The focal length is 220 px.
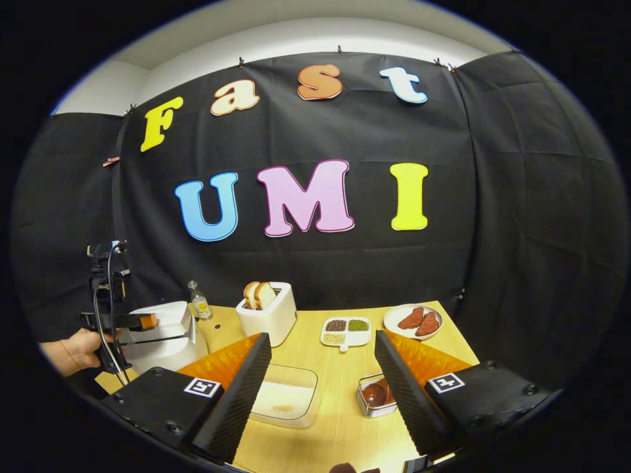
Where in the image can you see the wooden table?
(325,437)

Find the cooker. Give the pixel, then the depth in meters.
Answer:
(164, 332), 0.361 meters

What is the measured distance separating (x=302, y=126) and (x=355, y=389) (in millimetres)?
986

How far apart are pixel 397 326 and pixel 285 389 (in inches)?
15.98

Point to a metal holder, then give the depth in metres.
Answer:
(376, 397), 0.286 metres

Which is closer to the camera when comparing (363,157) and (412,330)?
(412,330)

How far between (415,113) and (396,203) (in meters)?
0.48

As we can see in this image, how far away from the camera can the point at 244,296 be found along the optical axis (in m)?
0.58

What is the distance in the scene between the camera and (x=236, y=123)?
0.73 meters

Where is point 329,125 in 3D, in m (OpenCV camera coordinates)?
(0.053, -0.496, 0.725)

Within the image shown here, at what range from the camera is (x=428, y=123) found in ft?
2.27

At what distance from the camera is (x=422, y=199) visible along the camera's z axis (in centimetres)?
76.5

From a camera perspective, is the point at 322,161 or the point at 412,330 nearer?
the point at 412,330

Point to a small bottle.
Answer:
[198, 303]

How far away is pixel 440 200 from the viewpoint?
76.0 centimetres

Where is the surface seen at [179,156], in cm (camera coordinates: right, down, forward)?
(-62.9, -42.5, 75.5)

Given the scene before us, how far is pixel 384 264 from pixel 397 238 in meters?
0.13

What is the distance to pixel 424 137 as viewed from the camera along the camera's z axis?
708 millimetres

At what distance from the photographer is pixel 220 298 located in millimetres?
913

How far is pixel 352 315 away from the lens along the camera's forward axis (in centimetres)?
71.0

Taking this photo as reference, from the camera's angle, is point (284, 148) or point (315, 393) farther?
point (284, 148)
